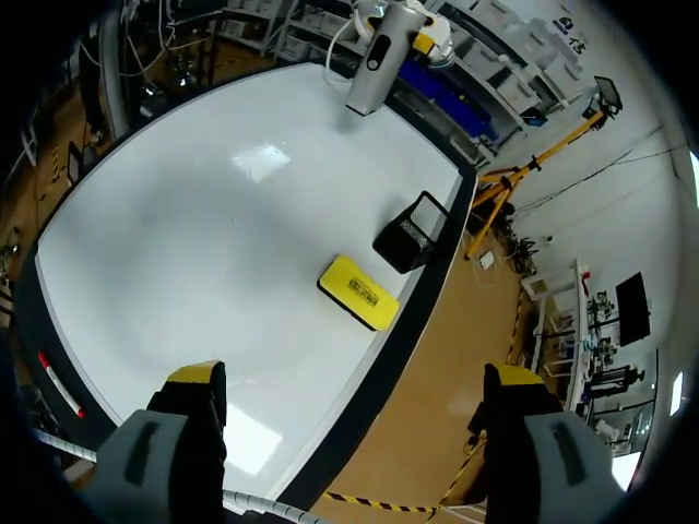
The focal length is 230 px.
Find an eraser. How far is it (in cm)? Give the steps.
Location: (360, 293)
Edge pixels: (327, 266), (392, 321)
Span in the image = √((392 − 327)² + (321 − 266)²) = 85 px
True span ≈ 11.3 cm
Depth = focal length × true span / span in the image = 230 × 11.3 / 85 = 30.6 cm
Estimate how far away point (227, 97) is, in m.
0.33
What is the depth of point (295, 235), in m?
0.31
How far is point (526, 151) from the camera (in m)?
1.49
